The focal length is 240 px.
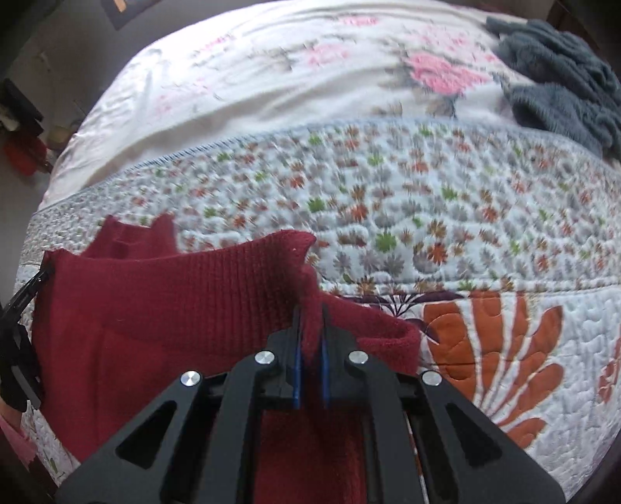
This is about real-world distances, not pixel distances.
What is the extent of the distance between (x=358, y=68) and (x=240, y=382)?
12.53 inches

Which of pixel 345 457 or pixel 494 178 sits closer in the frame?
pixel 345 457

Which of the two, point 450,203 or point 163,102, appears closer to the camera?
point 450,203

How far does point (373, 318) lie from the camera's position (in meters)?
0.121

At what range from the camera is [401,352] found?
0.104 m

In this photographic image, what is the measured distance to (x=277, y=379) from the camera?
69 millimetres

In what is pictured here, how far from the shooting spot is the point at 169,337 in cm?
14.7

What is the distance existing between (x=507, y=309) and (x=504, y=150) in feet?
0.432

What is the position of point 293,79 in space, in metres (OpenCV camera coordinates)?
(-0.023, -0.218, 0.238)

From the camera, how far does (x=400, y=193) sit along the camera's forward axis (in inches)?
5.70

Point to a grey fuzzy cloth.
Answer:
(563, 78)

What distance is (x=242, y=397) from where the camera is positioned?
5.8 centimetres

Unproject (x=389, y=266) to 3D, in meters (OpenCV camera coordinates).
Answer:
(0.045, 0.007, 0.134)

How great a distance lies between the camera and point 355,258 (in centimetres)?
14.3

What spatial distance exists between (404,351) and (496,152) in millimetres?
169

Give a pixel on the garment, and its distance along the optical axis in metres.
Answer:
(163, 310), 0.151 metres

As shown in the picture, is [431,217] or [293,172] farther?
[293,172]

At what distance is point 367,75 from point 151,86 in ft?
1.679

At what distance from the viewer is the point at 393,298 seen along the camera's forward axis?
0.127 metres
